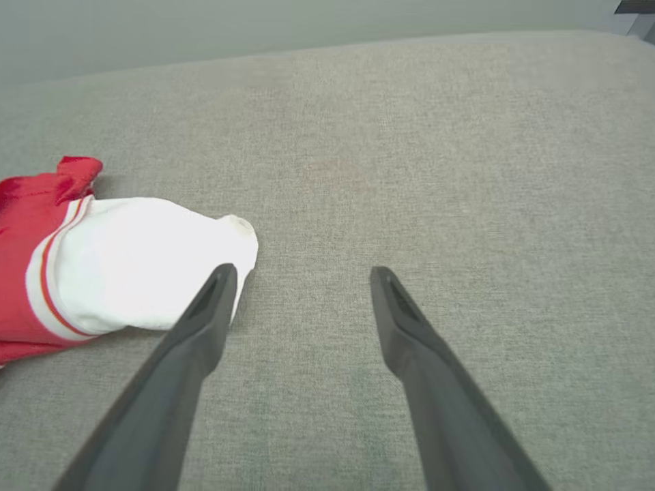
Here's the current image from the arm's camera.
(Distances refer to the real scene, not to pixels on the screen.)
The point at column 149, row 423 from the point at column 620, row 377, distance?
Estimated: 21.8 cm.
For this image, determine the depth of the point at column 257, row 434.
Maybe 16.4 cm.
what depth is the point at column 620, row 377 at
That's 17.8 cm.
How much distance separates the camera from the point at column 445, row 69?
About 30.2 cm from the camera.
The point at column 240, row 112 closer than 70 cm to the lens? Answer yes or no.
Yes.
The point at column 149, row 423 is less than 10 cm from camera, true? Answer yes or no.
Yes.
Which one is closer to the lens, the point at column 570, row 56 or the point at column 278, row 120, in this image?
Looks like the point at column 278, row 120.
